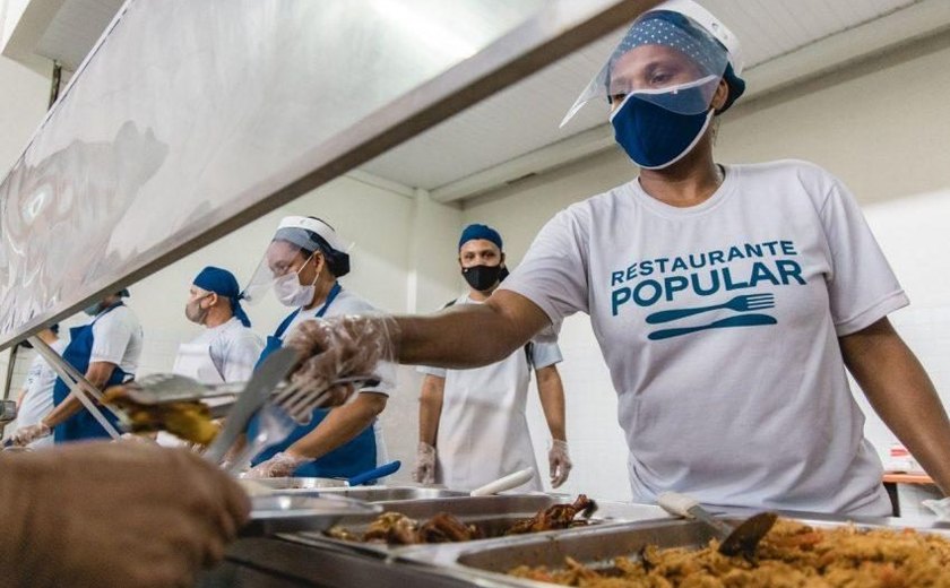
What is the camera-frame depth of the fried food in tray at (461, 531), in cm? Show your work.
Opposite edges: (324, 533), (595, 511)
Actual span across the view ~ 30.0 cm
Apparent span = sqrt((595 - 324)**2 + (533 - 511)**2) = 272 px
Focal length ~ 650 px
Depth = focal length * actual span / apparent span = 650 * 30.0 / 272 = 71.7 cm
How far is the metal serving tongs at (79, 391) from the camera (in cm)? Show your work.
Opposite edges: (31, 336), (31, 441)
Actual span across the view ~ 28.3 cm
Apparent span = 441 - 336 = 105 px
Depth = focal length * actual span / apparent span = 650 * 28.3 / 105 = 175.2 cm
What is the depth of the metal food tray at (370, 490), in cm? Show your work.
Opposite edges: (246, 480), (468, 496)
Actual span across the view ~ 41.1 cm
Apparent span = sqrt((468 - 246)**2 + (496 - 480)**2) = 223 px
Depth = focal length * actual span / apparent span = 650 * 41.1 / 223 = 119.8 cm
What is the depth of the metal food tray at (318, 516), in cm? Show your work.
Opposite edges: (246, 521), (382, 510)
Actual span across the view ~ 11.7 cm
Apparent span = sqrt((382 - 246)**2 + (521 - 510)**2) = 136 px
Depth = focal length * actual span / apparent span = 650 * 11.7 / 136 = 55.9 cm
